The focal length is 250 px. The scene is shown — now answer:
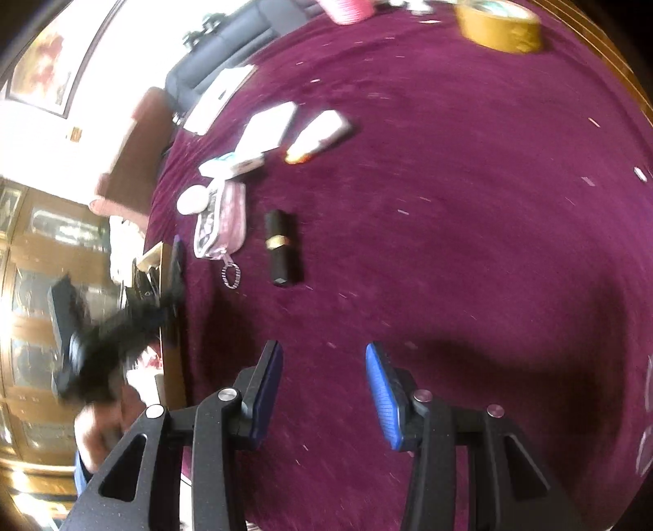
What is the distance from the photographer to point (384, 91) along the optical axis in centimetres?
21.3

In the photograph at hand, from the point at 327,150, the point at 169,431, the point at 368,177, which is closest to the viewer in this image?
the point at 169,431

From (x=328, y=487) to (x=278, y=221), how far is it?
25.5cm

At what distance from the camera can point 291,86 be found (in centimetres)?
30.0

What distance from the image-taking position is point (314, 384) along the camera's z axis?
199 mm

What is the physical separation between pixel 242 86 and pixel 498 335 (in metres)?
0.60

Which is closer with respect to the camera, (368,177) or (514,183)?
(514,183)

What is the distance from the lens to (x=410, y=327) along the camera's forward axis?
16.8cm

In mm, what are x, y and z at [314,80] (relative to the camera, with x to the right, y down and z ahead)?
(-12, -289, 276)

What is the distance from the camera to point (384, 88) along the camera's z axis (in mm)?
213

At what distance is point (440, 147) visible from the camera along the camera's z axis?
175 mm

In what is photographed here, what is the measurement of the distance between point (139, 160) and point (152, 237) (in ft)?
3.81

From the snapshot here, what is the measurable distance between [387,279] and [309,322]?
2.99 inches

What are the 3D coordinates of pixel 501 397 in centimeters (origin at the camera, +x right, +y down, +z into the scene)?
(12.0, 7.7, 12.3)

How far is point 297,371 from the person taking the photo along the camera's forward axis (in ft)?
0.69

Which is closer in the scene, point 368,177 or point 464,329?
point 464,329

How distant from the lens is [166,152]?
47.44 inches

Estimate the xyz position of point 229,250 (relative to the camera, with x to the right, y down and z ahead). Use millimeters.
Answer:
(-105, -35, 270)

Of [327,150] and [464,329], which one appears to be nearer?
[464,329]

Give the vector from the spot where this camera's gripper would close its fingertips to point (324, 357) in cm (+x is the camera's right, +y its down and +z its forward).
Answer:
(0.0, 2.5, 7.0)

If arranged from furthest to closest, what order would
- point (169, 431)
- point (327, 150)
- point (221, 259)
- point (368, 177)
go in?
1. point (221, 259)
2. point (327, 150)
3. point (368, 177)
4. point (169, 431)

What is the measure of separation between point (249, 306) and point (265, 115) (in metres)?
0.26

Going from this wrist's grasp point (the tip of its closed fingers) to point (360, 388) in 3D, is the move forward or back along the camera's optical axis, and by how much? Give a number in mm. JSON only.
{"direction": "forward", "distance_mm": 49}

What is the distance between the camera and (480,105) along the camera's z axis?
0.510 ft

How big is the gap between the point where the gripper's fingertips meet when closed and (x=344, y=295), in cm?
7.7

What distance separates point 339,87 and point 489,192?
22.9 centimetres

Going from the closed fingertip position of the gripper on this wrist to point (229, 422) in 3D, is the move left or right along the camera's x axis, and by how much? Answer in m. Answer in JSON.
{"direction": "left", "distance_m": 0.032}
